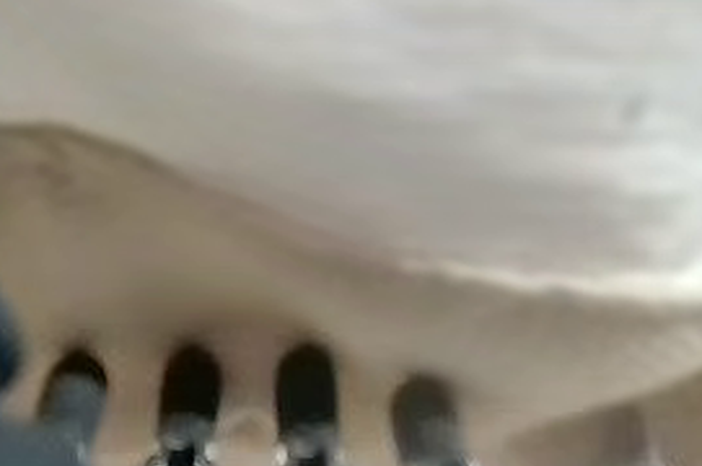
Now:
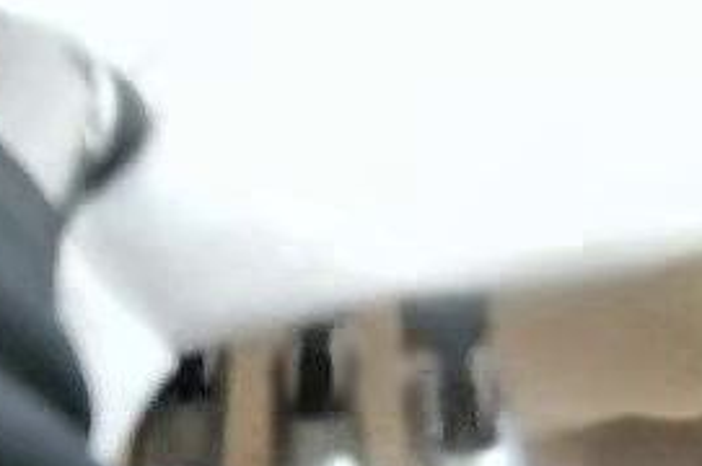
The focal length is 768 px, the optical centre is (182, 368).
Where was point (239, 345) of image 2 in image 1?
moved
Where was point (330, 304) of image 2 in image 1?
moved
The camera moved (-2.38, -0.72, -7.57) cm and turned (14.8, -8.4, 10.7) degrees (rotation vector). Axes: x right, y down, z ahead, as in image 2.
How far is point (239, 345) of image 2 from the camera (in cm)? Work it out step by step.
Same point in image 1: it moved, so can't triangulate
Depth: about 10.7 cm
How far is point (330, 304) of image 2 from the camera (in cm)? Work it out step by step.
Same point in image 1: it moved, so can't triangulate
Depth: about 10.4 cm
